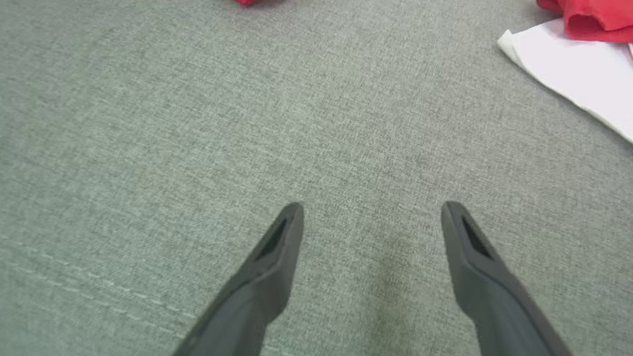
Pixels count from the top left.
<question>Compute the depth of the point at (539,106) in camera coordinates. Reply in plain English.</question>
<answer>The distance from the camera to the point at (539,106) is 17.4 cm.</answer>
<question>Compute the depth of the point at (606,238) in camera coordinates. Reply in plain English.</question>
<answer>The distance from the camera to the point at (606,238) is 13.8 cm.</answer>
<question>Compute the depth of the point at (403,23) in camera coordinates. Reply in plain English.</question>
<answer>The distance from the camera to the point at (403,23) is 20.0 cm.</answer>
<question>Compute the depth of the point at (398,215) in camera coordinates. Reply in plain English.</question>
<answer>The distance from the camera to the point at (398,215) is 13.8 cm.</answer>
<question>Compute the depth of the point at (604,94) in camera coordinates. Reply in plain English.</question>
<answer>The distance from the camera to the point at (604,94) is 18.4 cm.</answer>
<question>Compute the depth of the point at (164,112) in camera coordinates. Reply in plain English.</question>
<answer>The distance from the camera to the point at (164,112) is 15.2 cm.</answer>
